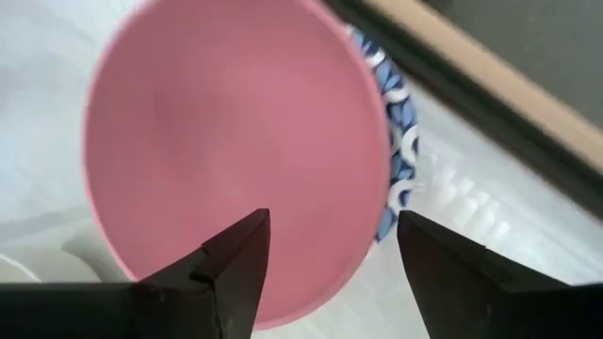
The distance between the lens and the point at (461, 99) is 8.9 inches.
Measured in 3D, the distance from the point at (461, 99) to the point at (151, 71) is 8.4 inches.
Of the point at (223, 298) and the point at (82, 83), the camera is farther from the point at (82, 83).
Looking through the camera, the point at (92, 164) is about 6.5 inches away.
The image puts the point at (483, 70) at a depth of 8.8 inches.
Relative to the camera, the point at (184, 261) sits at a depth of 2.7 inches.
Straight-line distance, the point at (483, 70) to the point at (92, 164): 10.4 inches.
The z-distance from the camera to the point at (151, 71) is 7.2 inches.
